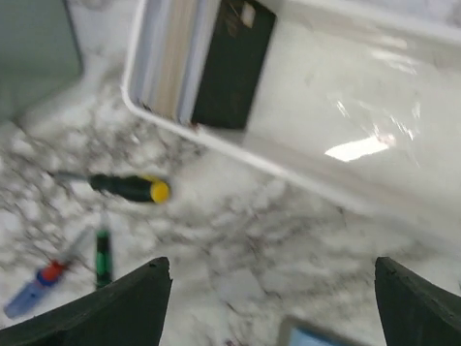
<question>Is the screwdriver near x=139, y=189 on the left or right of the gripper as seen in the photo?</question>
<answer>Left for the screwdriver near x=139, y=189.</answer>
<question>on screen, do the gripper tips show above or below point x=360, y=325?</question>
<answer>In the camera image, the gripper tips are above point x=360, y=325.</answer>
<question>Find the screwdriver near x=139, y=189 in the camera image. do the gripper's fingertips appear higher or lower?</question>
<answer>In the camera image, the gripper's fingertips appear lower than the screwdriver near x=139, y=189.</answer>
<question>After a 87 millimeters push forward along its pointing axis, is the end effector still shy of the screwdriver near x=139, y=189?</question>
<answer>Yes</answer>
